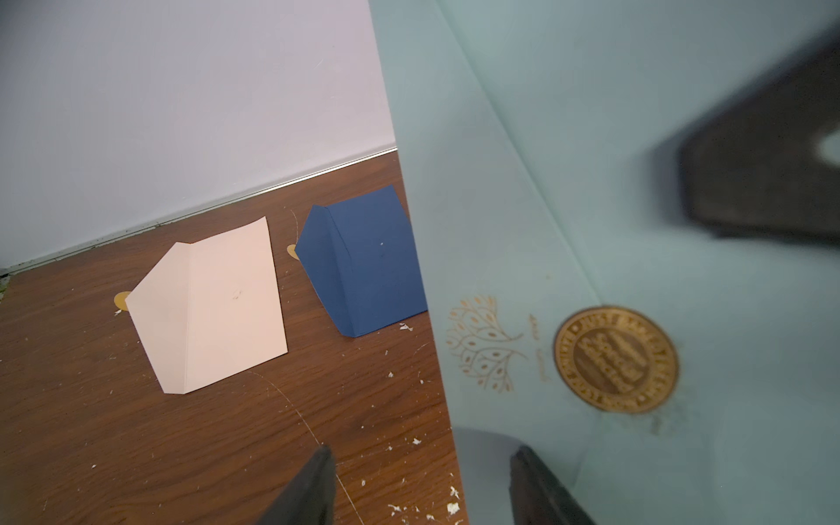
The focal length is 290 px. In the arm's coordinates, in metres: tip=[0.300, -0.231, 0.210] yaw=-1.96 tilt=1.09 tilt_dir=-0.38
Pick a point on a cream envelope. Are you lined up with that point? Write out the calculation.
Cream envelope: pixel (205, 301)
Going straight down, the gripper lands at: (428, 490)
Offset right in the picture ≈ -0.278 m
Offset up in the picture ≈ 0.191 m
Picture right, in the arm's axes = (cos(yaw), sin(yaw)) = (cos(-1.96), sin(-1.96)) = (-0.379, -0.925)
Picture up, in the arm's axes = (-sin(yaw), cos(yaw)) = (0.925, -0.379)
Move = offset right * picture right + offset up * picture up = -0.278 * (-0.379, -0.925) + 0.191 * (0.925, -0.379) = (0.282, 0.185) m
New position = tip + move = (0.300, -0.231) + (0.282, 0.185) = (0.582, -0.046) m
Distance to move = sqrt(0.282^2 + 0.185^2) = 0.337 m
Lined up (within 0.02 m)? 0.337 >= 0.02, so no
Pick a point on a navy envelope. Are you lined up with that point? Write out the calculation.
Navy envelope: pixel (357, 254)
Going straight down, the gripper lands at: (428, 490)
Offset right in the picture ≈ -0.088 m
Offset up in the picture ≈ 0.245 m
Picture right, in the arm's axes = (cos(yaw), sin(yaw)) = (cos(-1.96), sin(-1.96)) = (-0.379, -0.925)
Picture up, in the arm's axes = (-sin(yaw), cos(yaw)) = (0.925, -0.379)
Move = offset right * picture right + offset up * picture up = -0.088 * (-0.379, -0.925) + 0.245 * (0.925, -0.379) = (0.260, -0.011) m
New position = tip + move = (0.300, -0.231) + (0.260, -0.011) = (0.560, -0.242) m
Distance to move = sqrt(0.260^2 + (-0.011)^2) = 0.260 m
Lined up (within 0.02 m)? 0.260 >= 0.02, so no
